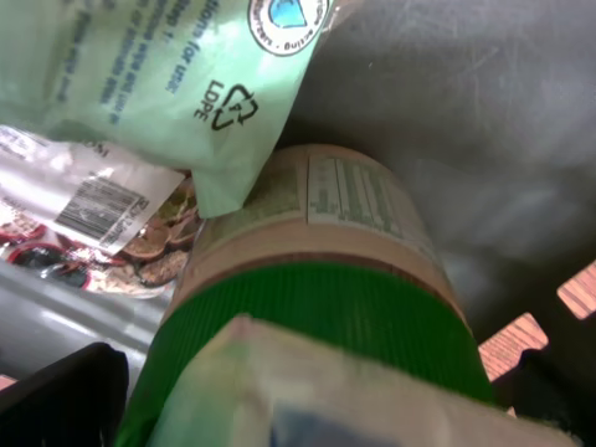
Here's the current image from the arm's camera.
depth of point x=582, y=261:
12.0 cm
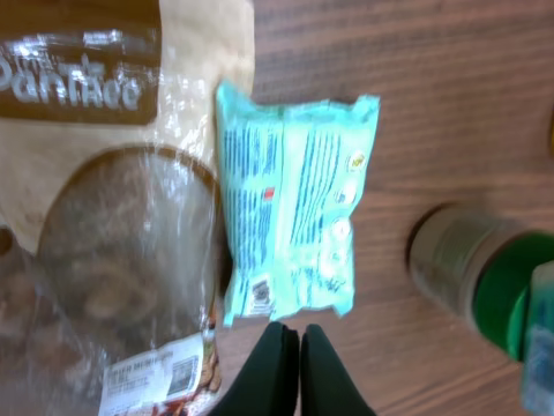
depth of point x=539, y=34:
22.4 cm
